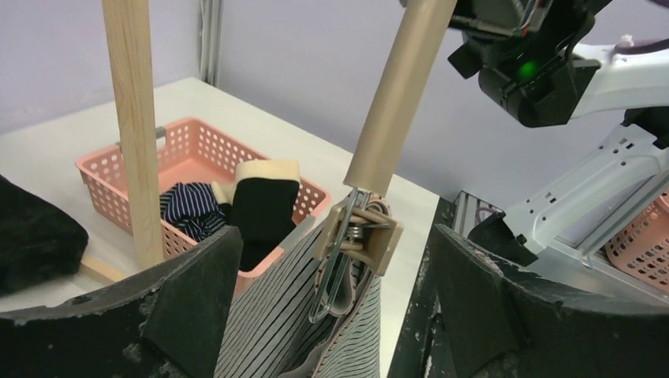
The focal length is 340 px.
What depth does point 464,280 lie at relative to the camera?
10.7 centimetres

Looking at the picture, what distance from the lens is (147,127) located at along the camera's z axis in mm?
254

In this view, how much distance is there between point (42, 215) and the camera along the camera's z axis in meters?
0.366

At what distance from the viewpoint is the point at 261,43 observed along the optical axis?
0.837m

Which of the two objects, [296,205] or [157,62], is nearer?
[296,205]

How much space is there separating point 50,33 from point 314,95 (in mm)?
510

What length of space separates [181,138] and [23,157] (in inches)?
9.08

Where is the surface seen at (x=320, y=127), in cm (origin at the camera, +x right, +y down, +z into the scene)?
(-5.0, -16.2, 89.0)

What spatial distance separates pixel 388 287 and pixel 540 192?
0.853 ft

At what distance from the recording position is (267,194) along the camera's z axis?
482 millimetres

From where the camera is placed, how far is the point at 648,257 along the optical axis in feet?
2.303

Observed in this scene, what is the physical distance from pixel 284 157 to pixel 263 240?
1.002 feet

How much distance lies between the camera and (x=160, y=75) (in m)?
0.801

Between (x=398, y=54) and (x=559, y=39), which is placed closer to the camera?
(x=398, y=54)

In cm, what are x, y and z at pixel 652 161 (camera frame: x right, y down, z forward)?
(36.4, -3.3, 39.2)

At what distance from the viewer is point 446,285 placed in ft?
0.401

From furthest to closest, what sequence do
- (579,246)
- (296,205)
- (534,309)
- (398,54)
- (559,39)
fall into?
(579,246) > (296,205) > (559,39) > (398,54) > (534,309)
